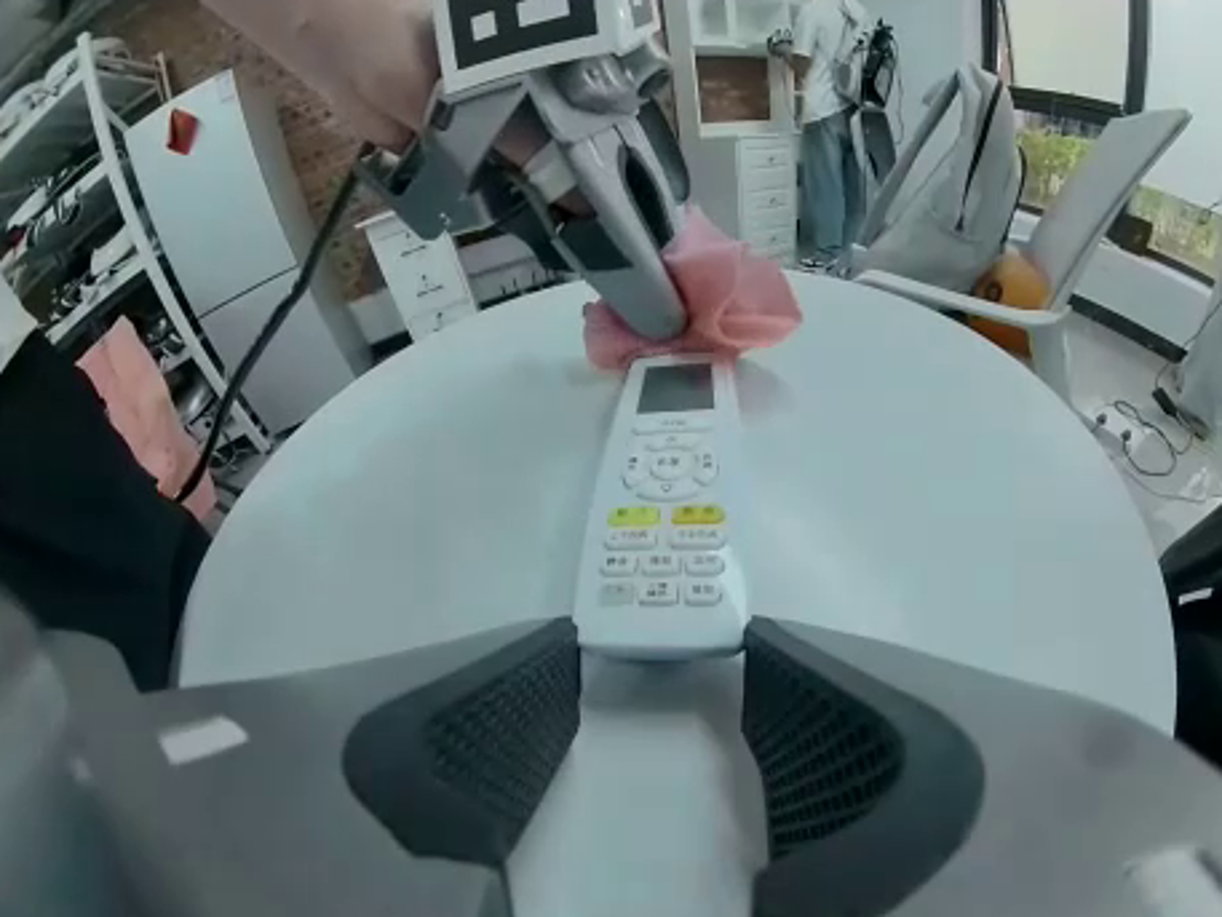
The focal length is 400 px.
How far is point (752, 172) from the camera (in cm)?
196.1
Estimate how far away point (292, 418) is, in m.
1.46
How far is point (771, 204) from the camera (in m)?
2.11
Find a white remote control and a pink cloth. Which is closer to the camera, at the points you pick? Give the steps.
White remote control: at (661, 592), depth: about 10.7 cm
Pink cloth: at (739, 303), depth: about 18.3 cm
Compare the depths: 10.7 < 18.3
Closer to the camera: white remote control
